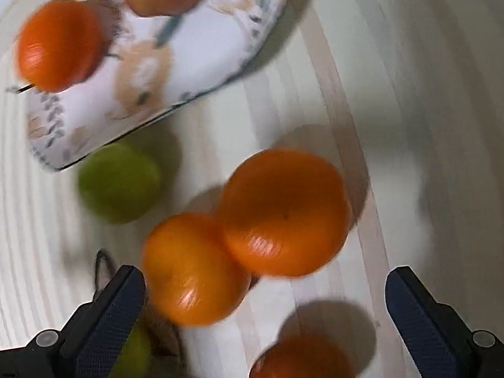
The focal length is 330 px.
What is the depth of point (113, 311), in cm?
8.4
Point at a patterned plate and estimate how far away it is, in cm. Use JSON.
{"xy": [160, 62], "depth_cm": 21.6}
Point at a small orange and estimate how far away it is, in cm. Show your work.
Location: (282, 215)
Opposite edges: (218, 208), (350, 217)
Size in pixels = √((350 - 218)² + (217 - 208)²) = 132 px
Actual size ≈ 5.8 cm
Depth = focal length × actual size / size in pixels = 330 × 5.8 / 132 = 14.5 cm
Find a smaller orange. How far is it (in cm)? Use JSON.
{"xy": [59, 41], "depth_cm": 19.6}
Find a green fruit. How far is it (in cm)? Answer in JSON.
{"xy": [119, 181], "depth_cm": 17.8}
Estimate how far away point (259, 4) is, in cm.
18.5
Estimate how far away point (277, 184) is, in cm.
13.5
